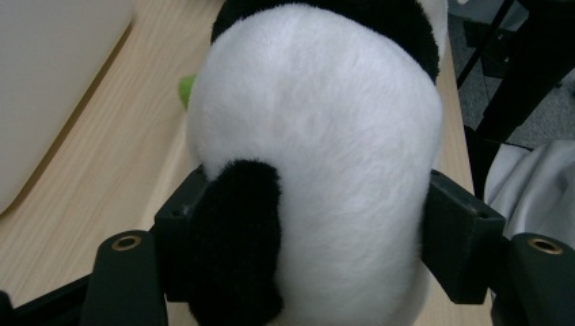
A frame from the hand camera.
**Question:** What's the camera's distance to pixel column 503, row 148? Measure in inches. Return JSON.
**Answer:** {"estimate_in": 15}

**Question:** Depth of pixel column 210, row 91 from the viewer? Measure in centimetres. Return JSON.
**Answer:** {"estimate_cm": 8}

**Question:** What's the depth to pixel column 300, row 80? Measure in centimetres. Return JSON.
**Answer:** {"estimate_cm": 7}

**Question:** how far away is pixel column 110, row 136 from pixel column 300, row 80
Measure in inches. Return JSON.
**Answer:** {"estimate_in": 8}

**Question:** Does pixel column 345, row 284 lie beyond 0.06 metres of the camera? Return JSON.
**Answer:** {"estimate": true}

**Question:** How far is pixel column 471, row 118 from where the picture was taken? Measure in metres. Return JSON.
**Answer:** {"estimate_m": 1.10}

